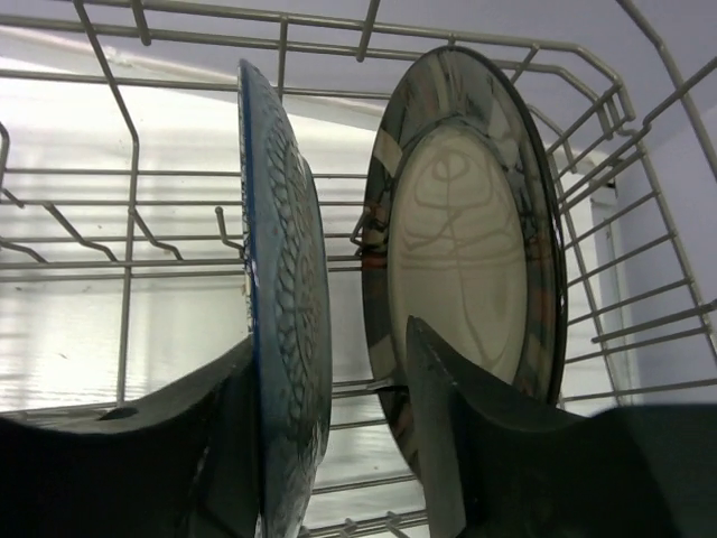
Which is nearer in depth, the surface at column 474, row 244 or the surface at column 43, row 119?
surface at column 474, row 244

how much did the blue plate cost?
Can't tell the blue plate's price from a photo.

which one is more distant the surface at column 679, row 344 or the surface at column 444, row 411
surface at column 679, row 344

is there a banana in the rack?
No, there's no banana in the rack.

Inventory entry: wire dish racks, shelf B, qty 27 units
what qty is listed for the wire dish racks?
27 units

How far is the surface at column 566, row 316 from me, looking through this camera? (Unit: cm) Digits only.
14

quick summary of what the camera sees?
Dark gripper fingers reach into a metal wire rack where a blue textured plate and a dark-rimmed plate with a pale center stand on edge.

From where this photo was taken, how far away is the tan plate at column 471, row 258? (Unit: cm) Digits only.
21

